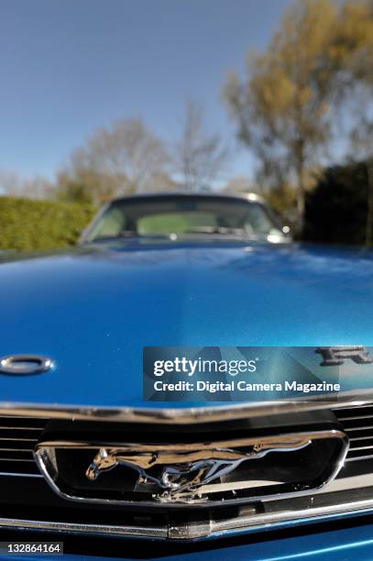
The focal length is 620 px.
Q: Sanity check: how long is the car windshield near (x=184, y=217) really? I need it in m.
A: The longest visible dimension of the car windshield near (x=184, y=217) is 1.26 m.
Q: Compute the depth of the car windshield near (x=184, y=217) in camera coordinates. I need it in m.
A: In this image, the depth of the car windshield near (x=184, y=217) is roughly 4.38 m.
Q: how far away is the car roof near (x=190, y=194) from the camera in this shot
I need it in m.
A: In camera coordinates, the car roof near (x=190, y=194) has a depth of 4.40 m.
